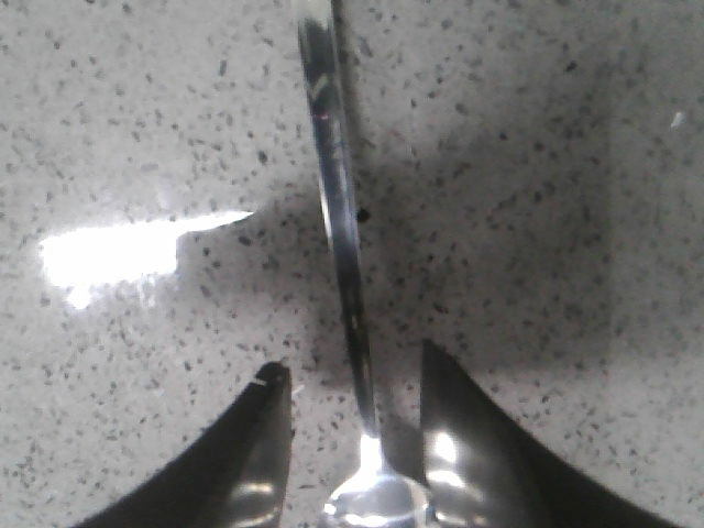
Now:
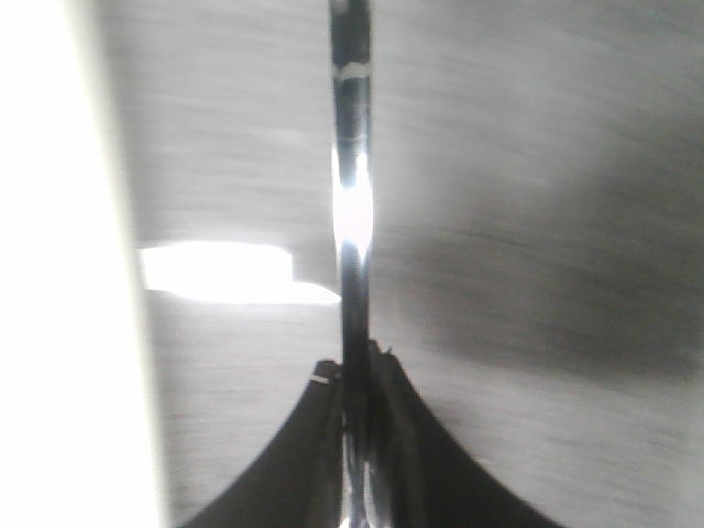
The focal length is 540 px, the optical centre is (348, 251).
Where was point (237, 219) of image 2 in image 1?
out of view
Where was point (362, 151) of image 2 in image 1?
moved
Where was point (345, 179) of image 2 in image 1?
moved
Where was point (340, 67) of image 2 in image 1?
moved
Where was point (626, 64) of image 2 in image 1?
out of view
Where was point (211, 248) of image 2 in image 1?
out of view
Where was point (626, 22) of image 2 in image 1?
out of view
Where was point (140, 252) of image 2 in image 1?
out of view
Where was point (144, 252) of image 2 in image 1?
out of view
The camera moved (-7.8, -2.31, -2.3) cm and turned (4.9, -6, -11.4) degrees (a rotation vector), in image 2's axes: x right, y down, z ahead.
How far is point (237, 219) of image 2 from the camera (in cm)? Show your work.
Match in image 1: out of view, so can't triangulate
Depth by eye ≈ 16.5 cm
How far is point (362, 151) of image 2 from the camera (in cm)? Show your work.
Match in image 1: it moved, so can't triangulate
Depth by eye ≈ 10.8 cm
